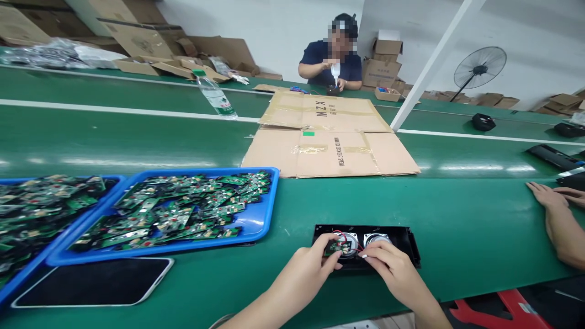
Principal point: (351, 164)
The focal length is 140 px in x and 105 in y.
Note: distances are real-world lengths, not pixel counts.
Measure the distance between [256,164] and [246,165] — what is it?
1.21 inches

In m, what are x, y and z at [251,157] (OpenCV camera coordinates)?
(-0.347, -0.031, 0.501)

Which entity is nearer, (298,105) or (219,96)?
(219,96)

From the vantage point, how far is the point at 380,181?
0.526 meters

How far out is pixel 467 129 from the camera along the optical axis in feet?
3.656

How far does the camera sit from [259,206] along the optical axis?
0.385 metres

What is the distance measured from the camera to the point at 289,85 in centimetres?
116.4

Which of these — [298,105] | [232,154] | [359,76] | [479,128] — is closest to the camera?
[232,154]

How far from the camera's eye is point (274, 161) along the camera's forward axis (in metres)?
0.503

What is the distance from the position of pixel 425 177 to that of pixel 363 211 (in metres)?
0.347

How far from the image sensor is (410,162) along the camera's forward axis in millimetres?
604

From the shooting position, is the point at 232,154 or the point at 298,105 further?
the point at 298,105

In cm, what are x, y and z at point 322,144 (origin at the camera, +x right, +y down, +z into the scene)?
(-12.1, -10.9, 60.5)

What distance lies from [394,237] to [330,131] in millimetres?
590

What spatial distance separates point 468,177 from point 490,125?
798 millimetres

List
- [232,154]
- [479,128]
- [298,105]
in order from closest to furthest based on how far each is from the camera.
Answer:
[232,154]
[298,105]
[479,128]

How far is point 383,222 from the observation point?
1.337 ft

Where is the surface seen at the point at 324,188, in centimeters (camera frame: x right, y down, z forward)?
(-8.7, 10.2, 46.3)

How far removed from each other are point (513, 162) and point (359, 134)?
0.903 m

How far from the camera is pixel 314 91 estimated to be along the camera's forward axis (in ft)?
3.319

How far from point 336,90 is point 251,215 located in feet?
3.554

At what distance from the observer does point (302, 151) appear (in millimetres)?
559
